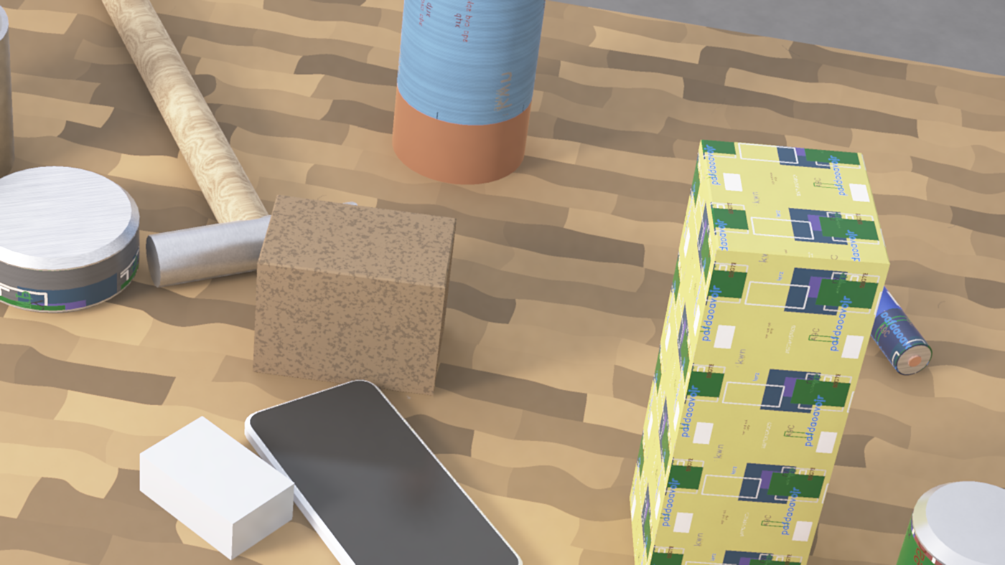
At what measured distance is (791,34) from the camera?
10.446 feet

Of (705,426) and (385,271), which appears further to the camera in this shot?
(385,271)

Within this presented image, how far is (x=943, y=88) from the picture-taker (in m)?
1.295

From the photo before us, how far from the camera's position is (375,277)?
3.194ft

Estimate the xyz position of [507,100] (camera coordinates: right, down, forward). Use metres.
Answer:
(0.003, -0.099, 1.132)

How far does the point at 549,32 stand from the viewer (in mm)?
1297

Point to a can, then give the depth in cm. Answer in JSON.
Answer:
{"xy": [65, 239], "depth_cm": 102.5}

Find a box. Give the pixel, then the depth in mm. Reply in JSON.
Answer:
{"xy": [757, 355], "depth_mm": 823}

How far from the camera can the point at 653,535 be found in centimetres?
89.0

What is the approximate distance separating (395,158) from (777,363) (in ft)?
1.308

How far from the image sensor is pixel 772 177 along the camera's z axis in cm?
83.1

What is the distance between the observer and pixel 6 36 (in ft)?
3.529

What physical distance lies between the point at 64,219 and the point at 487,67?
0.238 metres

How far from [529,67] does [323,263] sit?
0.214 metres

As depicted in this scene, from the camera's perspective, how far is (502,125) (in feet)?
3.746

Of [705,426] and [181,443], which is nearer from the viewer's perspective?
[705,426]

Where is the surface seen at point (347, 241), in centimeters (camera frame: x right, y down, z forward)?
(-7.4, -1.9, 99.3)

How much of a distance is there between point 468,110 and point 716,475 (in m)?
0.335

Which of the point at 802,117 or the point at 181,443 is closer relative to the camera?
the point at 181,443
